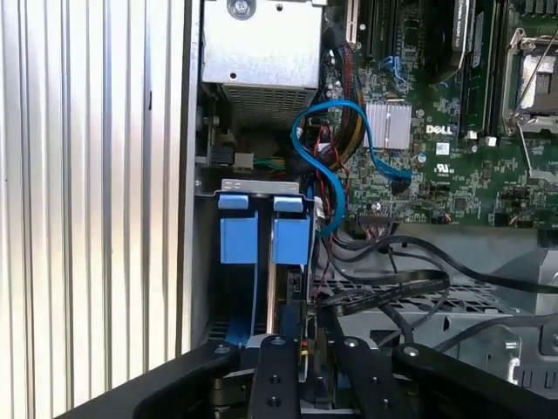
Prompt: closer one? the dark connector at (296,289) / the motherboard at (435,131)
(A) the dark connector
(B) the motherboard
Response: (A) the dark connector

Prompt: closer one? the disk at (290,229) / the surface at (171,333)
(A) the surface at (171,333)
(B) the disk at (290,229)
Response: (B) the disk at (290,229)

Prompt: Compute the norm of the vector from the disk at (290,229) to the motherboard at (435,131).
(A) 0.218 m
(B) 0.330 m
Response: (A) 0.218 m

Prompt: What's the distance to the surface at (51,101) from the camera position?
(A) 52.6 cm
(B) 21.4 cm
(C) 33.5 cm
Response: (C) 33.5 cm

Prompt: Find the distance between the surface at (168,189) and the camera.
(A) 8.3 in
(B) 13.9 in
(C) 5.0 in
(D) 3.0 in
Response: (B) 13.9 in

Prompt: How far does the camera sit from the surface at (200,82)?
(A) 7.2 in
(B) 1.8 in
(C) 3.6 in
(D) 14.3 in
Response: (A) 7.2 in

